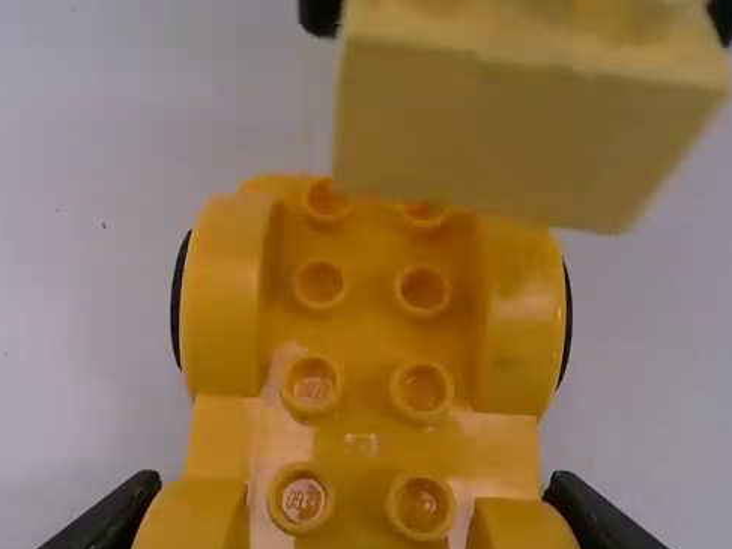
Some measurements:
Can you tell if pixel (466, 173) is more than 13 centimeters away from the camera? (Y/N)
N
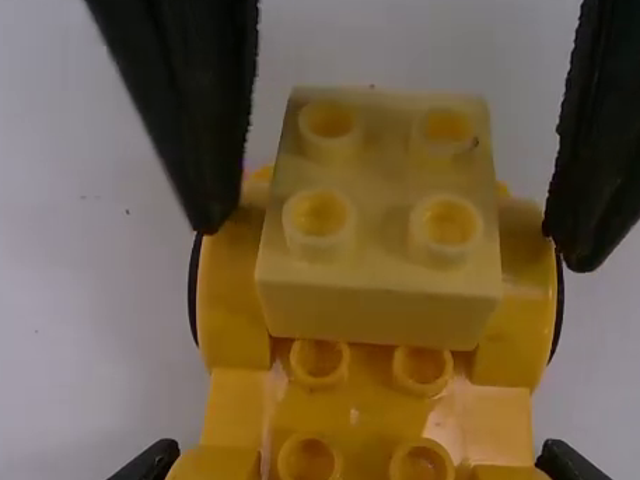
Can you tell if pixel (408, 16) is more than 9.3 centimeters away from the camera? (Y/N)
Y
